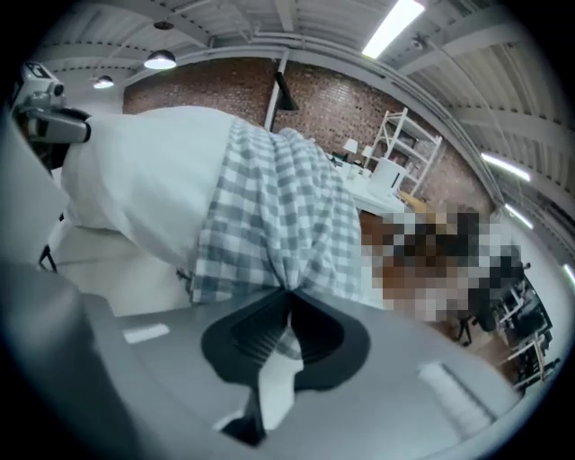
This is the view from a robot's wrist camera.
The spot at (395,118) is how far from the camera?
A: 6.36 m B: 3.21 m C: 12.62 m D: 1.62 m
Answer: D
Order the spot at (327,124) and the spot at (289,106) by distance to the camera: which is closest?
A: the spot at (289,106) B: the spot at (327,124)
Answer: A
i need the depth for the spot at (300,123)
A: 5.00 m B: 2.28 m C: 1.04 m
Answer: B
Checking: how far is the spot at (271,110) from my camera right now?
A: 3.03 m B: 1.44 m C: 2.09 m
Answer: C
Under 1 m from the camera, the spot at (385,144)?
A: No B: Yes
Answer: A
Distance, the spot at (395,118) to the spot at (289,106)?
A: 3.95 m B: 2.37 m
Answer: B
